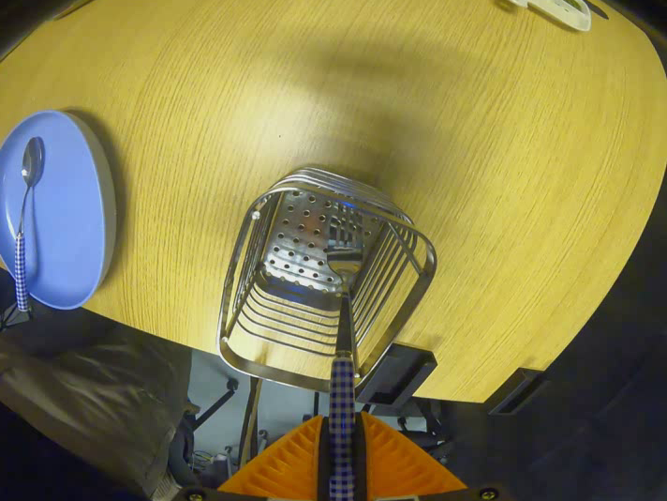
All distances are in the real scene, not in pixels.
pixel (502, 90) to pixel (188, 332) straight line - 14.1 in
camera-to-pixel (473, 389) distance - 11.2 in
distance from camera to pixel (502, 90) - 6.8 in
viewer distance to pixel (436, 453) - 28.5 in
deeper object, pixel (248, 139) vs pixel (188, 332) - Pixel (188, 332)
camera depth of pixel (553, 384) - 11.1 in
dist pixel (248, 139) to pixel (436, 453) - 40.9 in
